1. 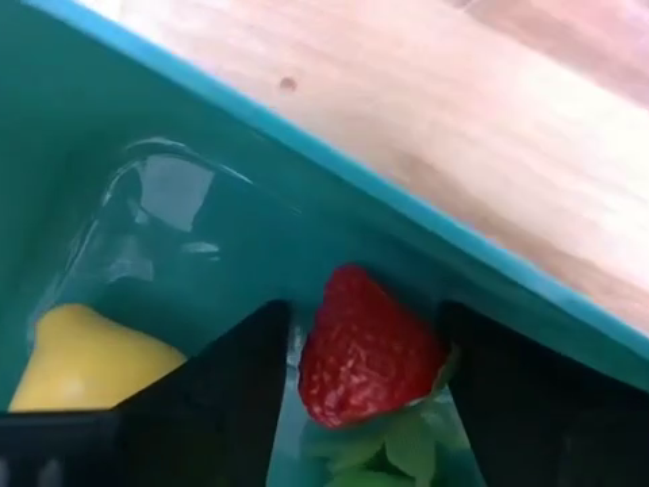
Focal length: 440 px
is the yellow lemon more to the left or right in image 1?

left

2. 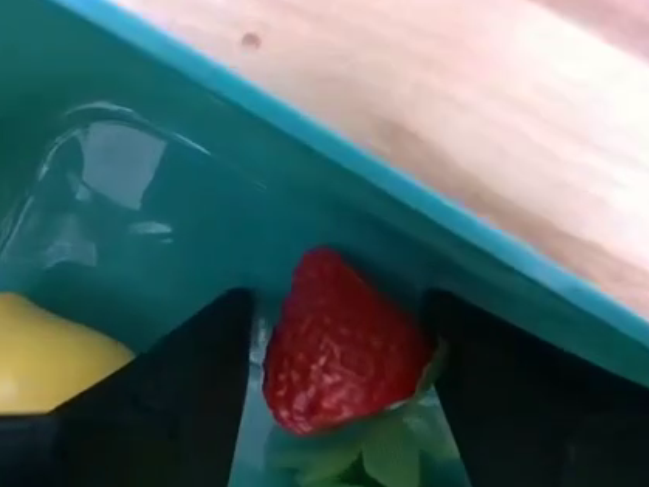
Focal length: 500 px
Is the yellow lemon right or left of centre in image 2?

left

